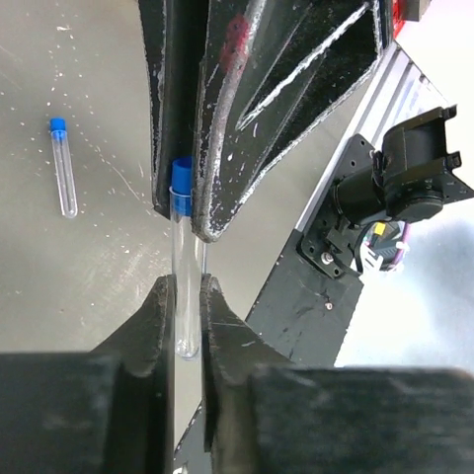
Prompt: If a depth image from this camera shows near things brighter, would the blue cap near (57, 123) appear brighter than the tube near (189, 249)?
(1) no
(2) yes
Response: (1)

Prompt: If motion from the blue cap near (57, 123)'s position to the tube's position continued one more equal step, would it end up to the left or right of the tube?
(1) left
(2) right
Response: (2)

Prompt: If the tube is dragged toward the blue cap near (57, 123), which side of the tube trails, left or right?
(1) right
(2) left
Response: (1)

